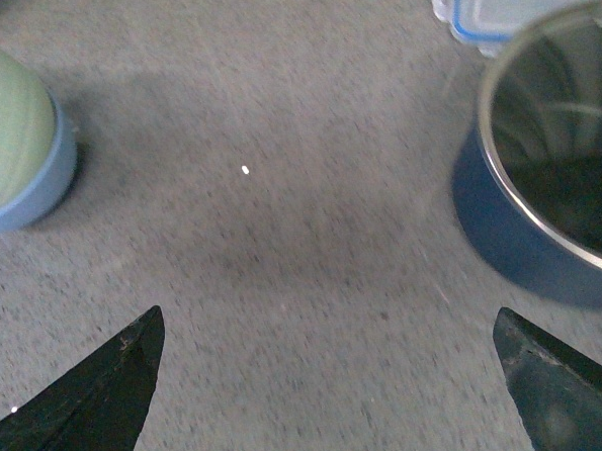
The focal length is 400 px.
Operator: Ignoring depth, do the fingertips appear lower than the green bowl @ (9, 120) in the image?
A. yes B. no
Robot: A
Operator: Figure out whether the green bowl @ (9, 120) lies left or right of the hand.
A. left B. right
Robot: A
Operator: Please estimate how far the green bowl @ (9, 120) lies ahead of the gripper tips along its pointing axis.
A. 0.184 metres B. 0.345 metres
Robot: A
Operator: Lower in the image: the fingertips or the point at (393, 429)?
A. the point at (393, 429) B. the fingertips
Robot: A
